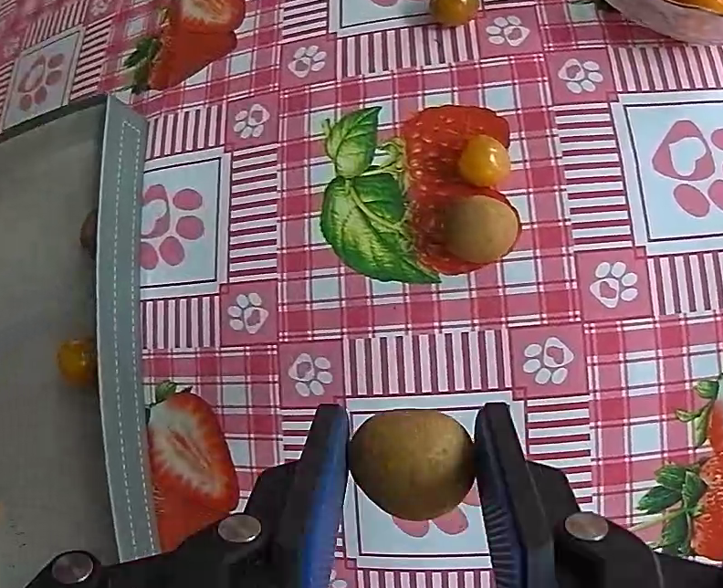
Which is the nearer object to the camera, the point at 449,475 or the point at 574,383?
the point at 449,475

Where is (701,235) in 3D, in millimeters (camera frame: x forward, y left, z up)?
(200, -139, 24)

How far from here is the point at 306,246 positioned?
0.248 meters

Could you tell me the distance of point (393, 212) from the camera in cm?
23.8

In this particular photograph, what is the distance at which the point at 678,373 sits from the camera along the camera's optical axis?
196 millimetres

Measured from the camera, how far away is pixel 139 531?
23.2 cm

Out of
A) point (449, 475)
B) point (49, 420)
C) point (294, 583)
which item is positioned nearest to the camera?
point (294, 583)

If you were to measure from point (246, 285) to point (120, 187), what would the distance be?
8.2 cm

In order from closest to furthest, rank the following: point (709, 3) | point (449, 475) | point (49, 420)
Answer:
point (449, 475) < point (709, 3) < point (49, 420)

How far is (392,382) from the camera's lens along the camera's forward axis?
0.228m

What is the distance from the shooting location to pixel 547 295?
21.5 cm

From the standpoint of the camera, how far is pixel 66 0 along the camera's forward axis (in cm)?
33.5

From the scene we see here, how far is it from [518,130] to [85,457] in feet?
0.876

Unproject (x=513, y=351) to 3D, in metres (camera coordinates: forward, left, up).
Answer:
(0.216, -0.060, -0.023)

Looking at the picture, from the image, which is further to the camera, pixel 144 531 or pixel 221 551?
pixel 144 531

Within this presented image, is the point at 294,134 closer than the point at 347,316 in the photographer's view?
No

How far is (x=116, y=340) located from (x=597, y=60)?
0.254 metres

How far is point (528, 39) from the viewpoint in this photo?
0.763ft

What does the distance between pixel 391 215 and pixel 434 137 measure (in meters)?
0.040

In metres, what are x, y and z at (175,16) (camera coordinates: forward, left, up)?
(0.294, 0.114, 0.163)

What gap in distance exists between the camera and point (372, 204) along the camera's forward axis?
0.792ft

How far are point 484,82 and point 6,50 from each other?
1.204ft

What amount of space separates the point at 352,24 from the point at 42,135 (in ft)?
0.618
